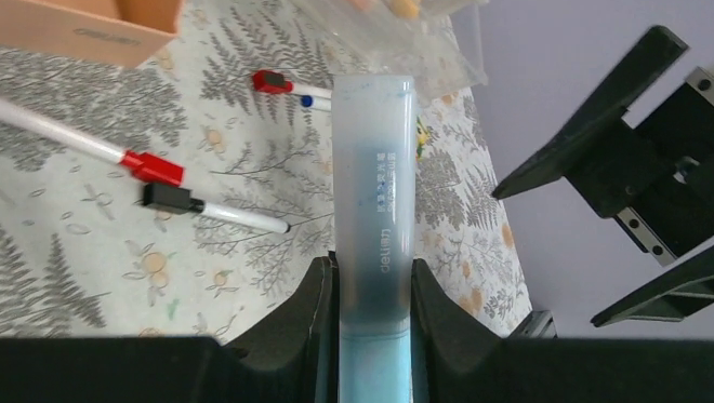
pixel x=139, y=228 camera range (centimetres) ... 25.6
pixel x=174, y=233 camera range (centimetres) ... 27.2
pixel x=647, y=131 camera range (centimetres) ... 26.0
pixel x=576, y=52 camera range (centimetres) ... 71.0
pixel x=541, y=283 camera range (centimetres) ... 78.3
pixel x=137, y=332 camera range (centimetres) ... 24.2
